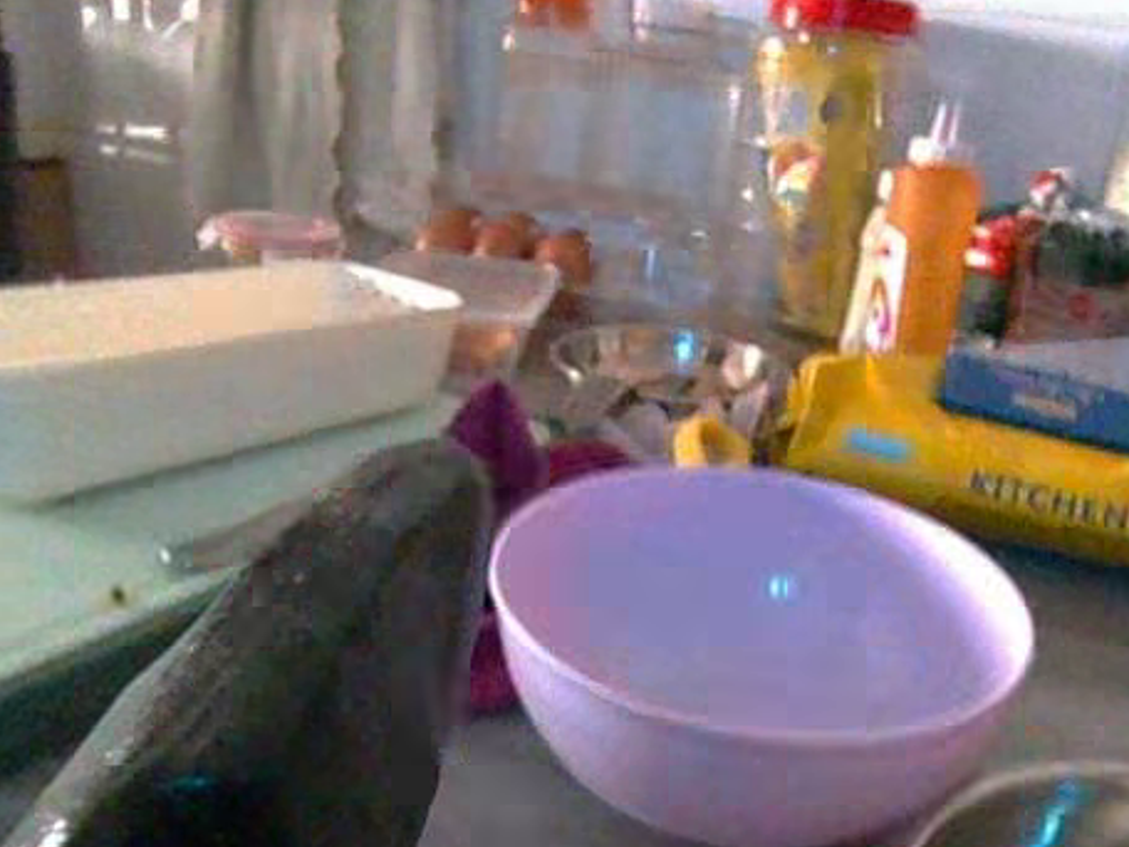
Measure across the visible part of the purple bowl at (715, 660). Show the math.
True size: about 12.2 cm
Opposite edges: (508, 660), (1028, 660)
Size in pixels = 1028 - 508 = 520 px
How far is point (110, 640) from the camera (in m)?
0.270
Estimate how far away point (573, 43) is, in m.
0.801
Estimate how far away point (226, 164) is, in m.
0.981
